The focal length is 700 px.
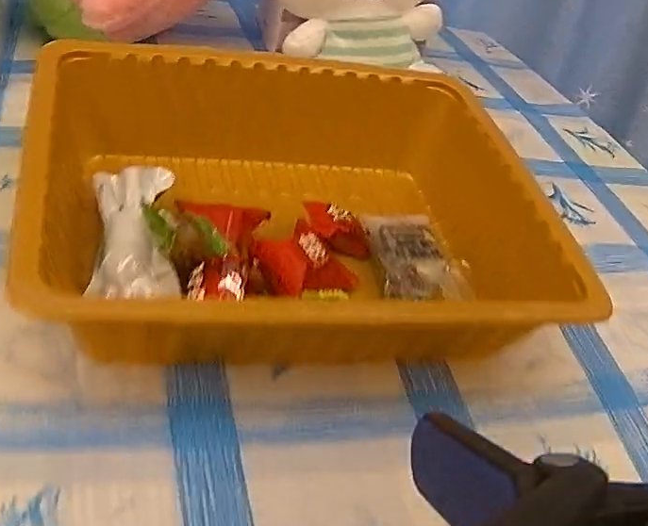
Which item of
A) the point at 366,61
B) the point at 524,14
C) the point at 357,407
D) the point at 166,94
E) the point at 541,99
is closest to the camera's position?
the point at 357,407

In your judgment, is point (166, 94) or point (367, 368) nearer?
point (367, 368)

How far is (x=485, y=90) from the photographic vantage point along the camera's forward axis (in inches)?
26.29

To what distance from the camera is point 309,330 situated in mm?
297

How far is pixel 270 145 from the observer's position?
44.0 centimetres

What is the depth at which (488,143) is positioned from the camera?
41.7 centimetres

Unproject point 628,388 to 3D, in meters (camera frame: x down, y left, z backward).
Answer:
(0.072, -0.180, -0.378)

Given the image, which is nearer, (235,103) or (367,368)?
(367,368)

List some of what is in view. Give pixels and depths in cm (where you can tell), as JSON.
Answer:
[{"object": "orange plastic tray", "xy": [257, 95], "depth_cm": 42.0}, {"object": "clear dark packet", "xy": [408, 255]}, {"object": "silver packet", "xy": [129, 231], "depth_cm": 33.2}]

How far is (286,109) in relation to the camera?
0.431m

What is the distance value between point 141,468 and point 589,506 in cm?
21.6

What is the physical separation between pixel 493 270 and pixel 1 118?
0.329 m

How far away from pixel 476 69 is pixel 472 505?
656 millimetres

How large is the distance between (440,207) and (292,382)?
0.176m

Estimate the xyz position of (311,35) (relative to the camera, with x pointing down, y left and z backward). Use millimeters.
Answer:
(-167, 5, -501)

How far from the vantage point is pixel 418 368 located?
35.1 cm

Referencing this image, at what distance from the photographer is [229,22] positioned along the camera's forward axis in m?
0.660

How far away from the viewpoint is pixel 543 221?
14.47 inches
